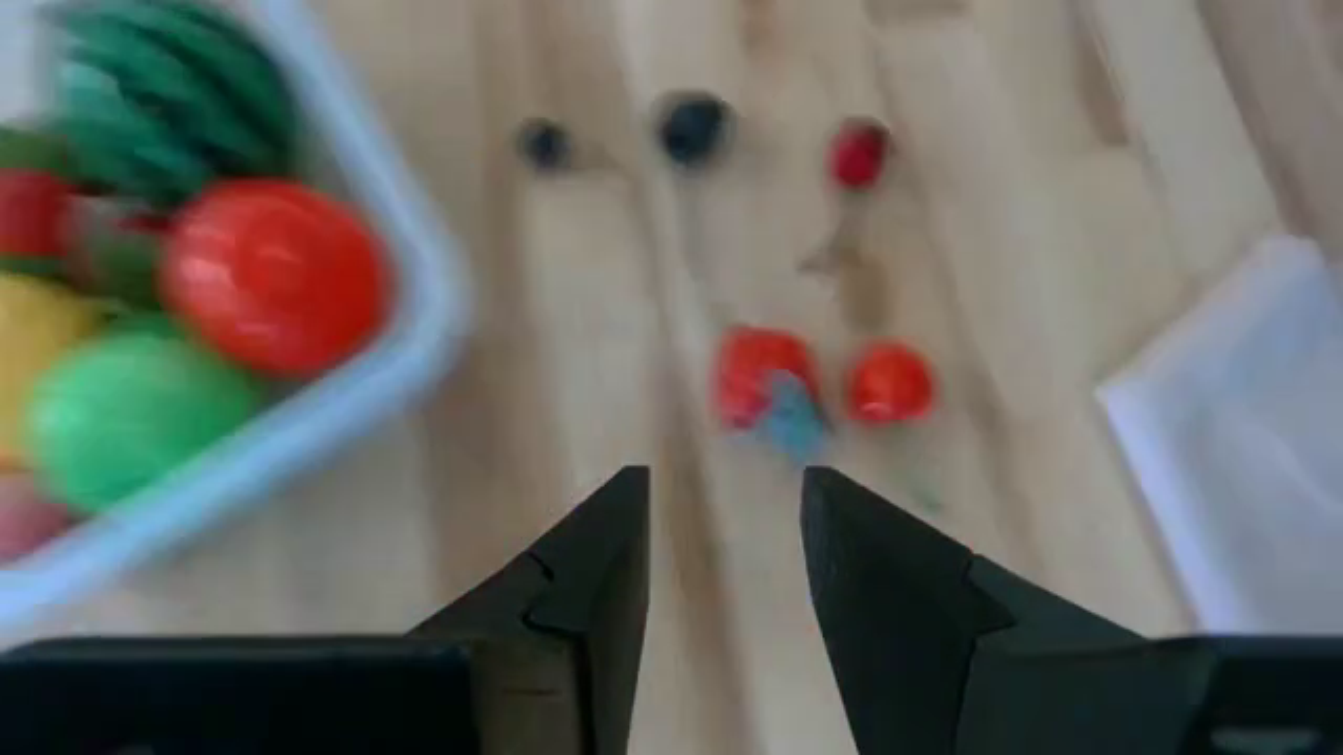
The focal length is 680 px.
Operator: Measure the width of the small red tomato from the image. No need to be exact.
Robot: 26 mm.
Operator: In this picture, how far from the camera is the strawberry? No need to be exact.
Robot: 200 mm.
Operator: what depth is the small red tomato at
No need to be exact.
Robot: 206 mm.
